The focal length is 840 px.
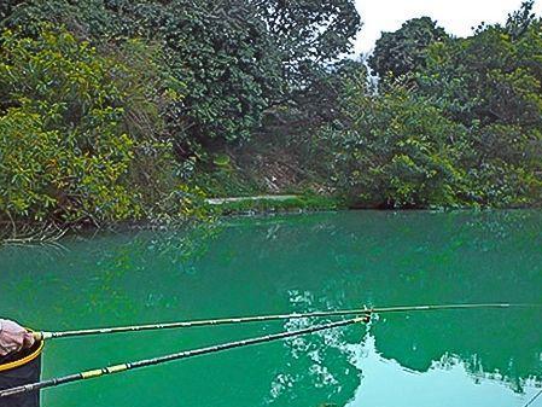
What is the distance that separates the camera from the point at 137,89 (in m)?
8.70

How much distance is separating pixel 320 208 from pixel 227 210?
6.76 ft

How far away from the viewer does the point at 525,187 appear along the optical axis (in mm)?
14271

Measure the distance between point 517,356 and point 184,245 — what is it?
483cm

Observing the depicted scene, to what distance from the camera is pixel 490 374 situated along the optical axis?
3.54m

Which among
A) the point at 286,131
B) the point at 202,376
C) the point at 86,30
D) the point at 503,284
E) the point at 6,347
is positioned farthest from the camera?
the point at 286,131

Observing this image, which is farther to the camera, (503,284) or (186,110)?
(186,110)

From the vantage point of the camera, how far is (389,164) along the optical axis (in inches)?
509

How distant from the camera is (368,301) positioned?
17.5 feet

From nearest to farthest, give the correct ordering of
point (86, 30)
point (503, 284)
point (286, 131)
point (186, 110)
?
point (503, 284), point (86, 30), point (186, 110), point (286, 131)

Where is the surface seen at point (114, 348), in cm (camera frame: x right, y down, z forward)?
(-70, 65, 373)

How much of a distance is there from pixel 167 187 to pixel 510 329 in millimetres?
5397

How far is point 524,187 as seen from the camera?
14254mm

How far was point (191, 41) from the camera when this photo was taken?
11836 mm

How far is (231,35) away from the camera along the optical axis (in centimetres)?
1242

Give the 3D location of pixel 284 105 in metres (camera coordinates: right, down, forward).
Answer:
(0.24, -1.80, 15.50)

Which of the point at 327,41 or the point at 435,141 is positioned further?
the point at 327,41

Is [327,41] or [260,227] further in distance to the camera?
[327,41]

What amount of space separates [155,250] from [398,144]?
6.05m

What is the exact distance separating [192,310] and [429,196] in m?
9.02

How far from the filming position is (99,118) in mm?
8123

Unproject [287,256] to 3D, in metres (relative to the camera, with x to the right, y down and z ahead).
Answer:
(0.15, 0.49, 7.78)

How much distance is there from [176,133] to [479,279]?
671 cm
